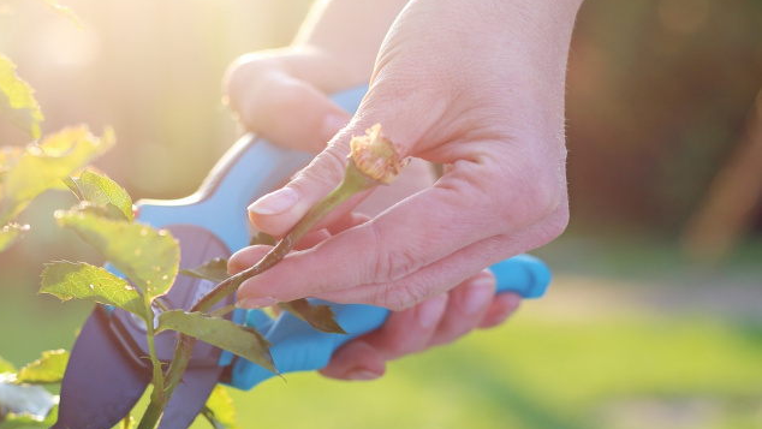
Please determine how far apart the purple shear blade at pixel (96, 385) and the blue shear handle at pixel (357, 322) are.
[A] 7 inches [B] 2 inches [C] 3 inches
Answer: A
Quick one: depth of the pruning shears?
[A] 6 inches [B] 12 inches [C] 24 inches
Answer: C
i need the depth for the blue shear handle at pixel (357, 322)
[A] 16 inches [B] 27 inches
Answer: B
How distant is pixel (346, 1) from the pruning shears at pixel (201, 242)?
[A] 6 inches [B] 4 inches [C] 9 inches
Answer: C
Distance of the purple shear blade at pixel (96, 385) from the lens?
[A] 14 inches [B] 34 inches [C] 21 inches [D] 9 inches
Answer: C
